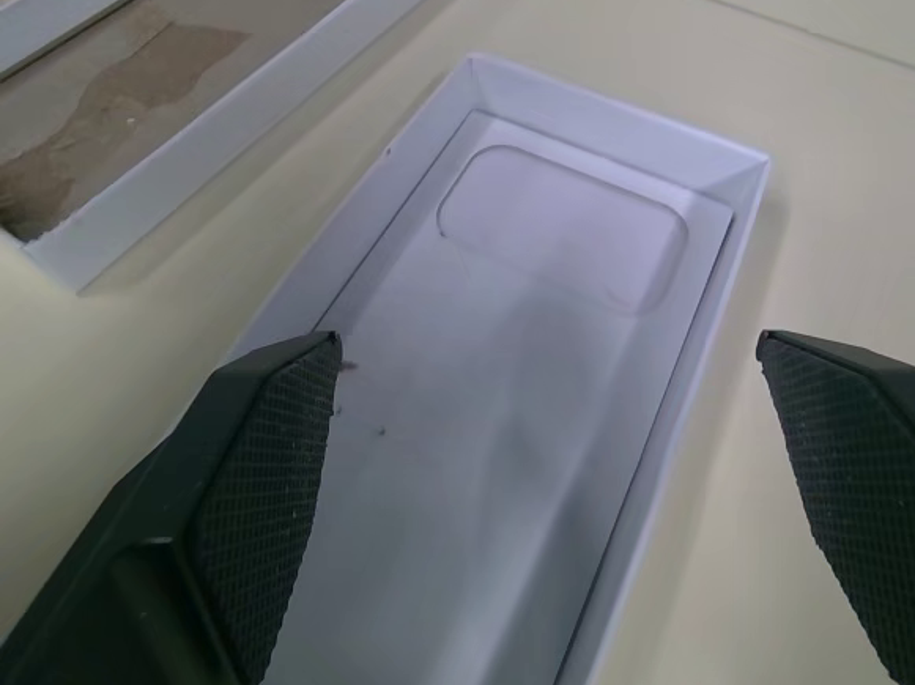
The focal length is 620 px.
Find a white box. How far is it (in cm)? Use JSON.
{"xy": [523, 274], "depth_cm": 19.3}
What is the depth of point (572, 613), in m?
0.142
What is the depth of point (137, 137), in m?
0.218
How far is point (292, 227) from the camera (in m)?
0.199
